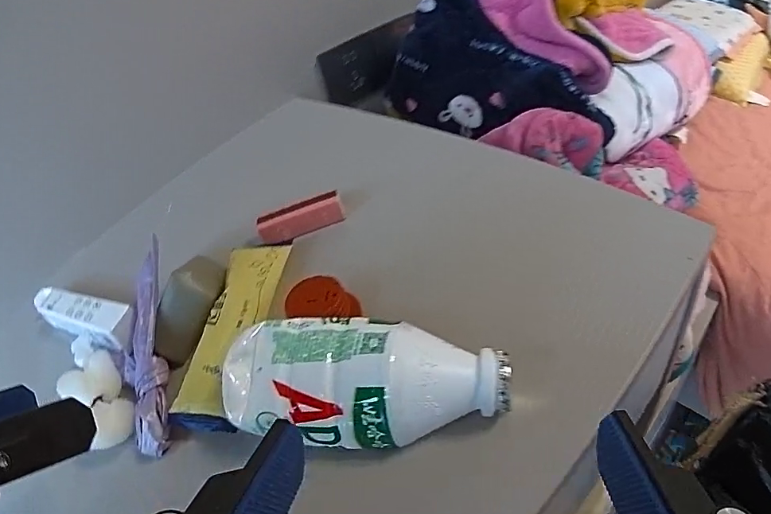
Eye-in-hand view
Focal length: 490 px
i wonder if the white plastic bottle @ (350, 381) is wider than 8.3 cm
Nope.
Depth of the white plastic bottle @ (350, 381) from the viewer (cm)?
21.3 cm.
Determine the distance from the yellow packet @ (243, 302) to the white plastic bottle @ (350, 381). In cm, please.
11.1 cm.
